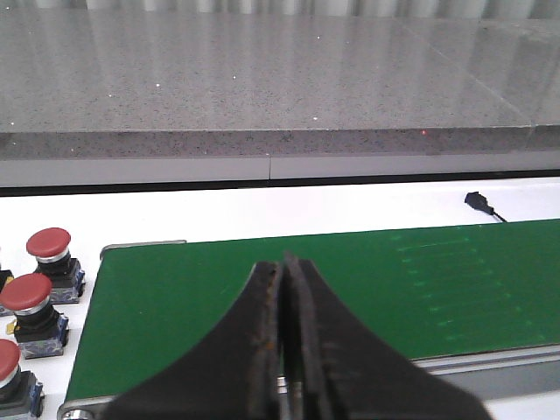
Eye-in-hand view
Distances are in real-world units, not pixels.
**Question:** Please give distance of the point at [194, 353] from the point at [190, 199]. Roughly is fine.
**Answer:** Going straight from the point at [194, 353] to the point at [190, 199] covers 21 inches.

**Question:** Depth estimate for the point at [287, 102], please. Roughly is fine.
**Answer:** The range from the camera to the point at [287, 102] is 25 inches.

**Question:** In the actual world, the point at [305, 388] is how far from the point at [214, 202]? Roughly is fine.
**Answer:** The straight-line distance between the point at [305, 388] and the point at [214, 202] is 21 inches.

